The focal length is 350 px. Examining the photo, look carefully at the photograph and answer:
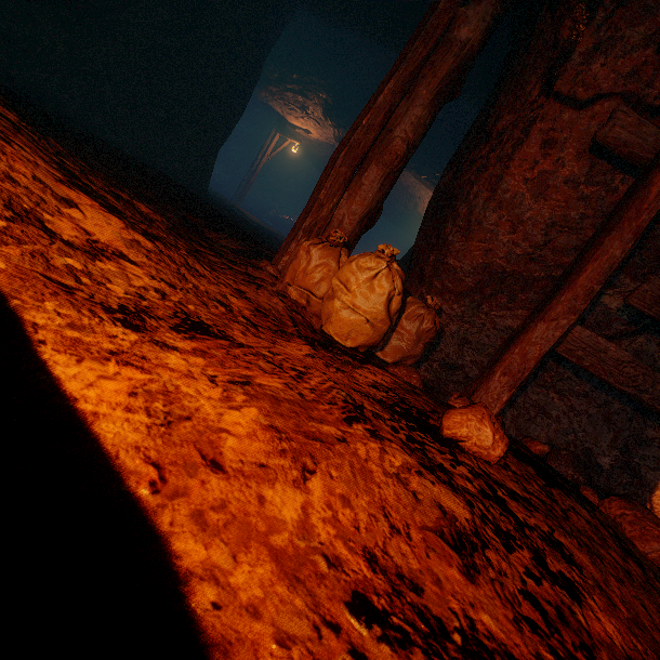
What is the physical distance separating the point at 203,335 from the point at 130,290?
317 mm

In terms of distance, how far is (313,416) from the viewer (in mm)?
1043

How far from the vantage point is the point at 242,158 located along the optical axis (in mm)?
22305

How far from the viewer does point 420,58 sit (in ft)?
8.62

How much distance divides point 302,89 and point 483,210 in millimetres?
12277

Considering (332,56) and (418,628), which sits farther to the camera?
(332,56)

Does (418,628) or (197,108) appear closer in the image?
(418,628)

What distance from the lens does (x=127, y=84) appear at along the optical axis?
5.63 metres

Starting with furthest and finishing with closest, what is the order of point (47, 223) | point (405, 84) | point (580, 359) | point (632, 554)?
point (405, 84) → point (580, 359) → point (632, 554) → point (47, 223)

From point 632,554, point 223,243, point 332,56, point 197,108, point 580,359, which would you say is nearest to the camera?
point 632,554

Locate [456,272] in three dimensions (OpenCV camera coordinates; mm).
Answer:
(1211, -554, 3316)

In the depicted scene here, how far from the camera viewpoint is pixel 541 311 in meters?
2.41

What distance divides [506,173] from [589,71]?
825 millimetres

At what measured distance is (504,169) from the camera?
116 inches

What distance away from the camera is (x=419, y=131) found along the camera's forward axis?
2728mm

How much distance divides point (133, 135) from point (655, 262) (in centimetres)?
753

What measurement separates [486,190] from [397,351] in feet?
5.47

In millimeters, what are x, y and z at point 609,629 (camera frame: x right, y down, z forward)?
(764, 817, 942)

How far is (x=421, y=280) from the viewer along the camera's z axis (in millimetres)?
3508

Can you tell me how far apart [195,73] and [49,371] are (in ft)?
25.0

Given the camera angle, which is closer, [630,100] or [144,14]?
[630,100]

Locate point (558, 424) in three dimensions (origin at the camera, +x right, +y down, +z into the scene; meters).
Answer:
(2.02, 0.84, 3.04)

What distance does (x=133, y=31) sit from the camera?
17.1 ft
